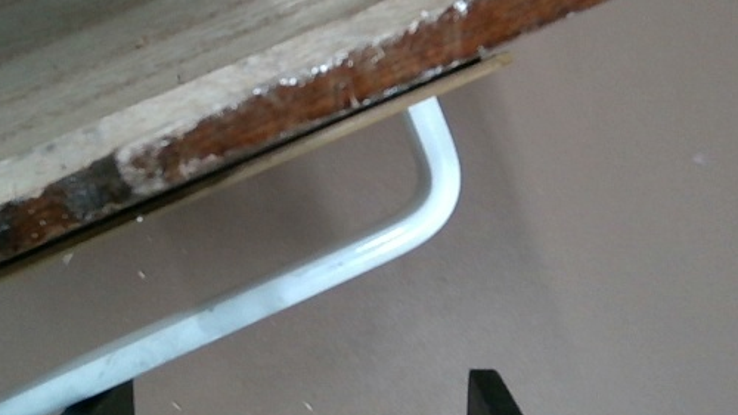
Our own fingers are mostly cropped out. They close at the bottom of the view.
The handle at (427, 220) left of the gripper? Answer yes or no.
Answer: No.
